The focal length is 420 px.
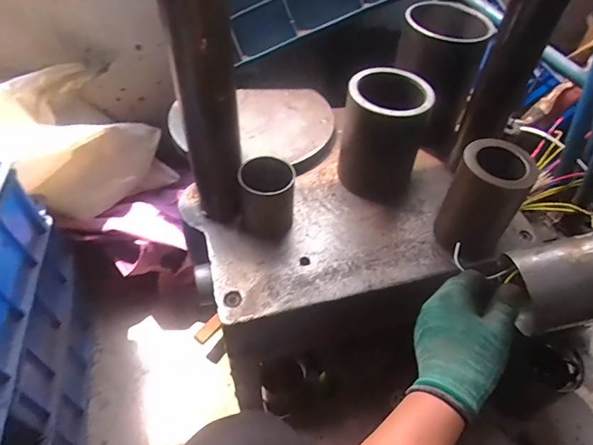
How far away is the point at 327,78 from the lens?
980 mm

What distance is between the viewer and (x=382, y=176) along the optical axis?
609mm

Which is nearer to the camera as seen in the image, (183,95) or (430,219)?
(183,95)

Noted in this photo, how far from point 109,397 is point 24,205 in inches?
16.12

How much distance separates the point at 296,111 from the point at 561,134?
1.537 feet

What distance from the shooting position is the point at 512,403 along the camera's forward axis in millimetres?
796

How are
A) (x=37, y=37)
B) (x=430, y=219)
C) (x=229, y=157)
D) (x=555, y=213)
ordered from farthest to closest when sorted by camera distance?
(x=37, y=37)
(x=555, y=213)
(x=430, y=219)
(x=229, y=157)

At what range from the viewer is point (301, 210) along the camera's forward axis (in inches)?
23.50

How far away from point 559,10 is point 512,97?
129mm

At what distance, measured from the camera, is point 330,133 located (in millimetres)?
686

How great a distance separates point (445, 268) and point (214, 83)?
14.30 inches

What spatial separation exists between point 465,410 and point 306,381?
50.9 cm

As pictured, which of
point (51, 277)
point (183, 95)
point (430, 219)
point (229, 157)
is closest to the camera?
point (183, 95)

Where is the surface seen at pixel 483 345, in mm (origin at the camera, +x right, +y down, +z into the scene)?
(166, 109, 358)

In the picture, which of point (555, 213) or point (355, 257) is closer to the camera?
point (355, 257)

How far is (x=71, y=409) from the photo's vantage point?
0.774 meters

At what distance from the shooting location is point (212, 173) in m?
0.517

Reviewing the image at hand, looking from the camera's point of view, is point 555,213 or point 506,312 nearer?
point 506,312

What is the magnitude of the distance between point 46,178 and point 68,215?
0.089m

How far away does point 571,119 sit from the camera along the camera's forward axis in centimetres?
65.7

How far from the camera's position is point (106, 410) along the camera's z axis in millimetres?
837

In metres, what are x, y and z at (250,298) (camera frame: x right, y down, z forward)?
(-0.054, 0.091, 0.505)

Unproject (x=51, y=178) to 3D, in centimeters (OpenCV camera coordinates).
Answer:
(-45.0, -8.2, 80.9)
